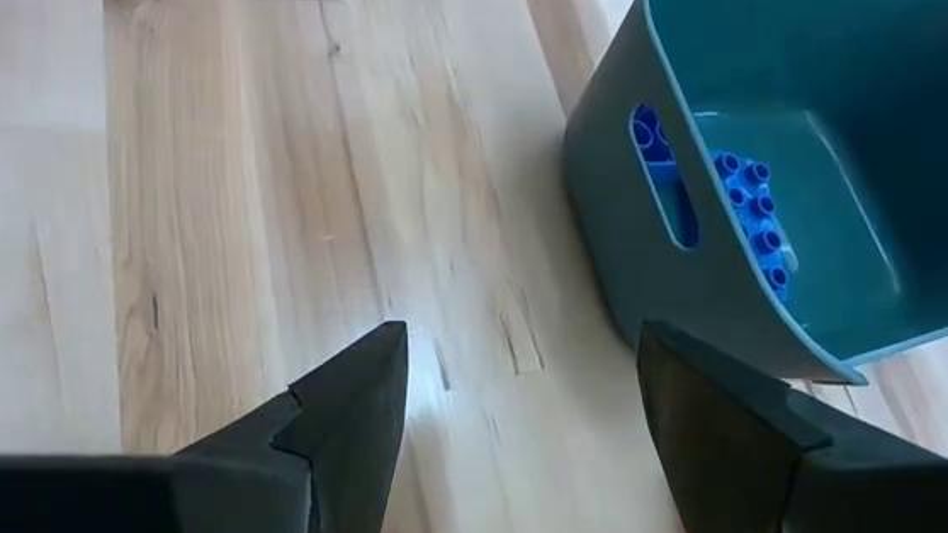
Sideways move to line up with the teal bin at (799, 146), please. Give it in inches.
right 6.6 in
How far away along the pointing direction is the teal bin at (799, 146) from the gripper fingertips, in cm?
approx. 20.2 cm
